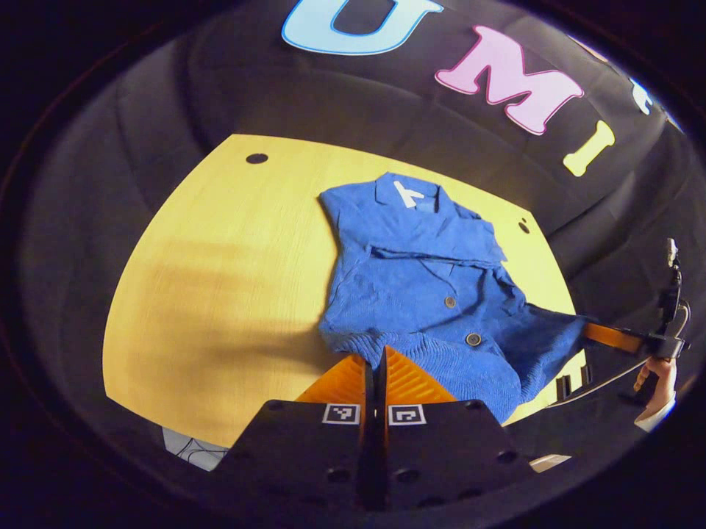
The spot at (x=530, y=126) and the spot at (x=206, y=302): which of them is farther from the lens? the spot at (x=530, y=126)
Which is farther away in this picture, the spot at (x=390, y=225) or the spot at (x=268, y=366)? the spot at (x=390, y=225)
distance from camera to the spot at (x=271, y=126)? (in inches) about 20.0 in
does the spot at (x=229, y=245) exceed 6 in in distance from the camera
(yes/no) yes
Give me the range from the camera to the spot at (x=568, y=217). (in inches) about 27.8 in
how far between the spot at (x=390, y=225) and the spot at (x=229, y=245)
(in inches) about 12.1 in
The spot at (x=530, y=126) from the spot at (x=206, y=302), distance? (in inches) about 33.8 in
